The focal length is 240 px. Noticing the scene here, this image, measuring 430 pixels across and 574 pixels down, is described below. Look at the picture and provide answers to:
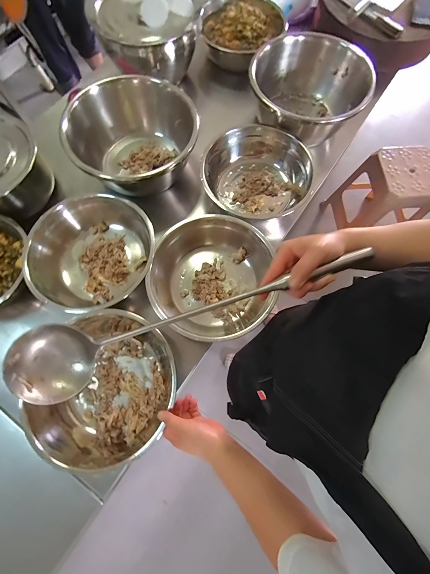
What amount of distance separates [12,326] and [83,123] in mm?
495

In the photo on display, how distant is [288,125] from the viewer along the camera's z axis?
0.60 m

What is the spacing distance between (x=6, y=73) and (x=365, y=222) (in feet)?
8.64

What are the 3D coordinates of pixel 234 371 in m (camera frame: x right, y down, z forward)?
(0.050, 0.217, 0.623)

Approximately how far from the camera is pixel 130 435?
1.529 ft

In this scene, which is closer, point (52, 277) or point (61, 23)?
point (52, 277)

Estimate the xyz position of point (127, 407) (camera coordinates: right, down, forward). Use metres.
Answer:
(-0.176, 0.243, 0.491)

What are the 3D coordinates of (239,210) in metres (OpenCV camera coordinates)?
(0.065, -0.202, 0.641)

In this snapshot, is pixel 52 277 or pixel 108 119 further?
pixel 108 119

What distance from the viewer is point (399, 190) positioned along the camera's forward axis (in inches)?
41.23

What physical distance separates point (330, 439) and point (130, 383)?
409 mm

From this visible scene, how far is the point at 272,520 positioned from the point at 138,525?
77.38 inches

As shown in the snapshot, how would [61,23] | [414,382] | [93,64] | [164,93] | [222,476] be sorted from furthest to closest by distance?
[93,64] > [61,23] > [164,93] > [222,476] > [414,382]

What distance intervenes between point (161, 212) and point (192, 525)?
2.06 metres

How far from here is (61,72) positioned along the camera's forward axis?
130.7 cm

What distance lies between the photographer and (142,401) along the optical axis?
49.6cm

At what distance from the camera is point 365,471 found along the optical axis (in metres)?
0.18

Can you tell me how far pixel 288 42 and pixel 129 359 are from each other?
2.883 feet

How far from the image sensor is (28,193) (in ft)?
1.93

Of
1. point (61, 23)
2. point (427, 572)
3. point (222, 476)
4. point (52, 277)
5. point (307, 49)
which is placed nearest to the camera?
point (427, 572)

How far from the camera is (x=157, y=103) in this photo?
1.943 ft

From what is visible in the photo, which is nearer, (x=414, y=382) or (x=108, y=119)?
(x=414, y=382)

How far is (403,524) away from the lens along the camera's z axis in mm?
159
